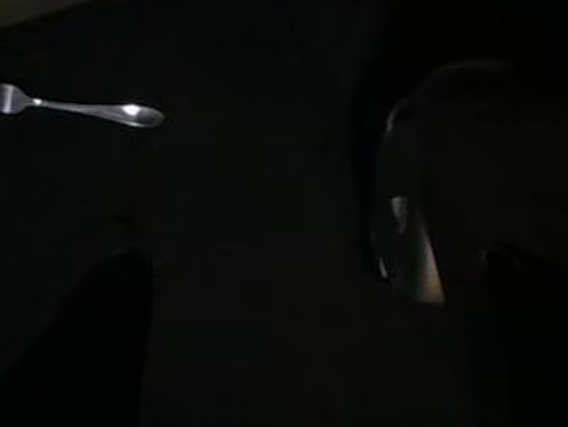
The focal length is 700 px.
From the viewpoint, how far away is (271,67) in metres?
0.576

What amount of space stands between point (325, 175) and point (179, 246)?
5.51 inches

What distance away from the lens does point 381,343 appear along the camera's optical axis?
0.630 m

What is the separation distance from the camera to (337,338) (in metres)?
0.630

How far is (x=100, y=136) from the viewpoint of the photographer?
590mm

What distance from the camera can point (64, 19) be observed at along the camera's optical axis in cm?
56.5

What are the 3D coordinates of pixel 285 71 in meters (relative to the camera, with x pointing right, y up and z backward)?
(0.001, 0.119, -0.577)

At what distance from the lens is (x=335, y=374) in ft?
2.092

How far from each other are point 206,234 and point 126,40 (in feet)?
0.583

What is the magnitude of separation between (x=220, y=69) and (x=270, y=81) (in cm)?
4.3

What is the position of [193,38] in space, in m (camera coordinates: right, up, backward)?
(-0.076, 0.145, -0.570)

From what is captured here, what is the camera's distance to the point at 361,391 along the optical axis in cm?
64.1

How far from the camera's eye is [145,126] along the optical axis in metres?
0.588

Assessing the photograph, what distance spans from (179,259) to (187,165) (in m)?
0.084

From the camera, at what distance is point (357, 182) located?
1.965 feet

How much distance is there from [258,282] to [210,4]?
0.789 feet

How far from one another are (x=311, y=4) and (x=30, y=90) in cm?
24.7

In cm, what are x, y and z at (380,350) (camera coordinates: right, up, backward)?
(8.4, -12.0, -63.1)
